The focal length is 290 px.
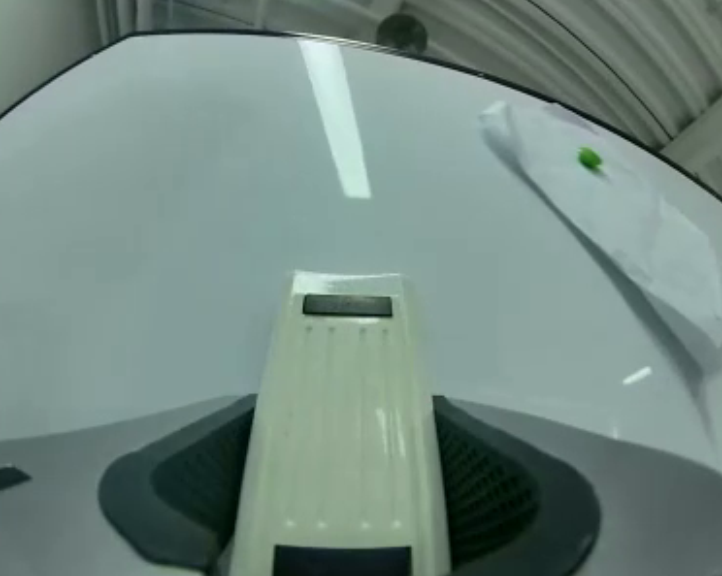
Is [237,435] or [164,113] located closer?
[237,435]

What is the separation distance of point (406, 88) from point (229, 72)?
0.20 m

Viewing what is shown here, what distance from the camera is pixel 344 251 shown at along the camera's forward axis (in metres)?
0.15

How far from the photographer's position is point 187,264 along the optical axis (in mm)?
139

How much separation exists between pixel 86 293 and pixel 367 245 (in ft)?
0.52

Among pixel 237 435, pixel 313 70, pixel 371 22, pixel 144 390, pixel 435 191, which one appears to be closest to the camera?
pixel 237 435

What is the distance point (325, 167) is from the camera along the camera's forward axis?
187 mm

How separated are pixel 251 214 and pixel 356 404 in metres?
0.12

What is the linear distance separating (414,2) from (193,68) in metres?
1.34

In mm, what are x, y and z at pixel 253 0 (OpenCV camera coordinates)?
(-538, -1442, 1019)

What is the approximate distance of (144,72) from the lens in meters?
0.25

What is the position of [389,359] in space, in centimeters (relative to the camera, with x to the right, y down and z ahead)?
(0.9, 2.2, 9.0)

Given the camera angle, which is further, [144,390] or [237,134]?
[237,134]

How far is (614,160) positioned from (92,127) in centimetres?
55.3

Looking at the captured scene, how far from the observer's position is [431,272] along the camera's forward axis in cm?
15.6

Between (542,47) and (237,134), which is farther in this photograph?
(542,47)

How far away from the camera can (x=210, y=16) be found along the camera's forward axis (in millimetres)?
1099

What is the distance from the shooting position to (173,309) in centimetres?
12.7

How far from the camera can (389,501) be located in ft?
0.23

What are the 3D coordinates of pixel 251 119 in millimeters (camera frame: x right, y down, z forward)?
(-91, -138, 209)

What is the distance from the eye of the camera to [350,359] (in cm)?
8.9

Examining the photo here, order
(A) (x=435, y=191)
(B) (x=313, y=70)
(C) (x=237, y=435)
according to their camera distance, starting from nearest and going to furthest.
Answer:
(C) (x=237, y=435) → (A) (x=435, y=191) → (B) (x=313, y=70)

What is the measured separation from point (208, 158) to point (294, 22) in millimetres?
1532
